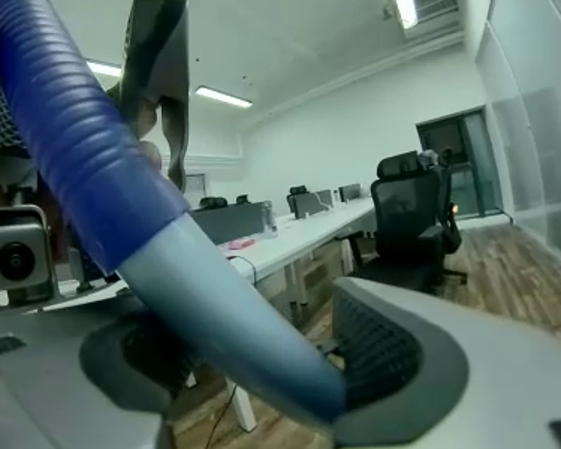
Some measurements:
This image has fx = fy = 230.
**Looking at this photo, what's the depth of the surface at (255, 74)?**
3.69 m

**how much farther is the surface at (281, 202) compared to the surface at (304, 84)**
1.15 m

**Depth to the surface at (358, 157), please.**
3.94 m

**What's the distance to the surface at (240, 255) from the camera position?**
1.22 m

**Depth reading at the surface at (397, 108)?**
3.32 m

